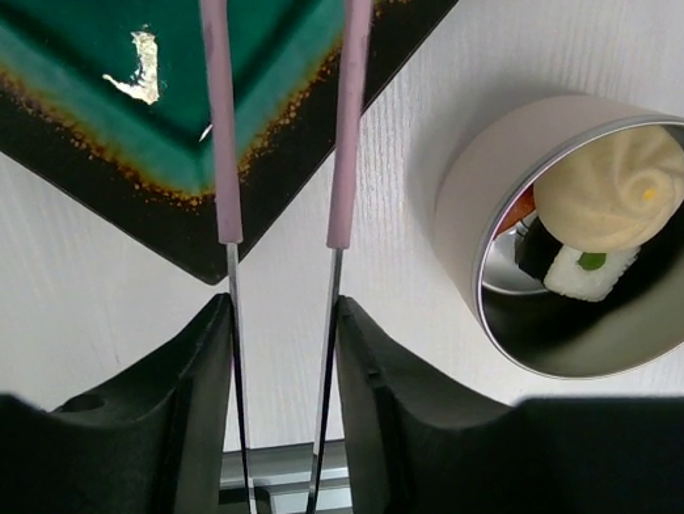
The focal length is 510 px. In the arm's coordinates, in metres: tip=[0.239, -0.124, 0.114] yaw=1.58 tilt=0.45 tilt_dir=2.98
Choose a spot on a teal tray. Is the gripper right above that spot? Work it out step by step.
Teal tray: pixel (20, 47)
Going straight down, the gripper lands at: (275, 212)
Gap right in the image ≈ -0.099 m
Gap up in the image ≈ 0.066 m
Image right, in the arm's axes = (cos(yaw), sin(yaw)) = (cos(1.58), sin(1.58)) = (-0.009, 1.000)
Image up, in the arm's axes = (-sin(yaw), cos(yaw)) = (-1.000, -0.009)
Move = gap right * image right + gap up * image up = -0.099 * (-0.009, 1.000) + 0.066 * (-1.000, -0.009) = (-0.065, -0.100) m
New position = tip + move = (0.239, -0.124) + (-0.065, -0.100) = (0.174, -0.224) m
Distance to move = sqrt((-0.065)^2 + (-0.100)^2) = 0.119 m
Lined up (within 0.02 m)? 0.119 >= 0.02, so no
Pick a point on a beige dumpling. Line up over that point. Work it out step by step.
Beige dumpling: pixel (616, 190)
Going straight down, the gripper lands at: (275, 212)
Gap right in the image ≈ 0.129 m
Gap up in the image ≈ 0.019 m
Image right, in the arm's axes = (cos(yaw), sin(yaw)) = (cos(1.58), sin(1.58)) = (-0.009, 1.000)
Image up, in the arm's axes = (-sin(yaw), cos(yaw)) = (-1.000, -0.009)
Move = gap right * image right + gap up * image up = 0.129 * (-0.009, 1.000) + 0.019 * (-1.000, -0.009) = (-0.020, 0.129) m
New position = tip + move = (0.239, -0.124) + (-0.020, 0.129) = (0.219, 0.005) m
Distance to move = sqrt((-0.020)^2 + 0.129^2) = 0.131 m
Lined up to begin with (within 0.02 m)? 0.131 >= 0.02, so no
